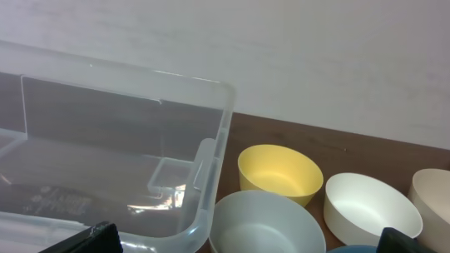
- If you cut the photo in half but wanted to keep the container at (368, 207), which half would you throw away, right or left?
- left
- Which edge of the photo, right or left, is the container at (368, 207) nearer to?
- right
